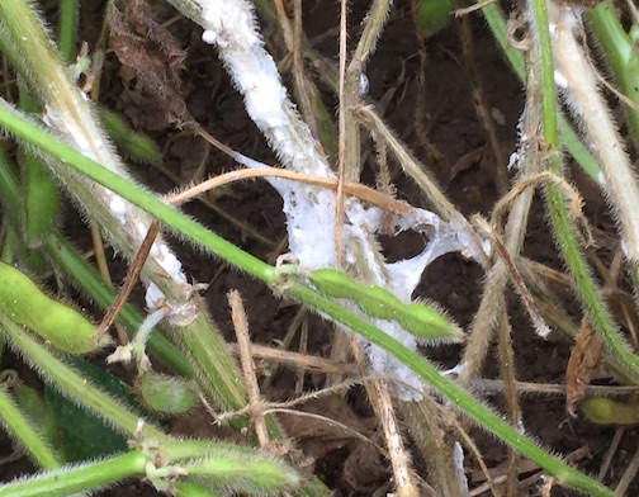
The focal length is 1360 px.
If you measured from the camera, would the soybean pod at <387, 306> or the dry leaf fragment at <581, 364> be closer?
The soybean pod.
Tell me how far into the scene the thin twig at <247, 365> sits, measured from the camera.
39.2 centimetres.
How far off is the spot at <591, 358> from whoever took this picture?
41.0 centimetres.
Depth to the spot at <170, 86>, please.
42.3 centimetres.
